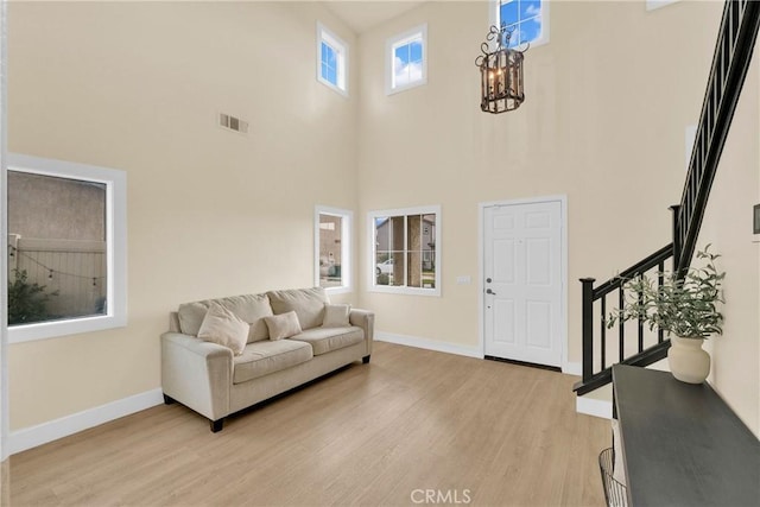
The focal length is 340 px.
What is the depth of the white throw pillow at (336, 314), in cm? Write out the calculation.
Endpoints: (322, 323), (350, 323)
Real size ~ 35.4 cm
Apparent size = 350 - 322 = 28 px
Depth = focal length * real size / apparent size = 340 * 35.4 / 28 = 429.9 cm
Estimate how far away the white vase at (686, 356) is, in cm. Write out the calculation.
Endpoints: (689, 337), (689, 383)
Real size ~ 21.7 cm
Apparent size = 383 - 337 = 46 px
Depth = focal length * real size / apparent size = 340 * 21.7 / 46 = 160.4 cm
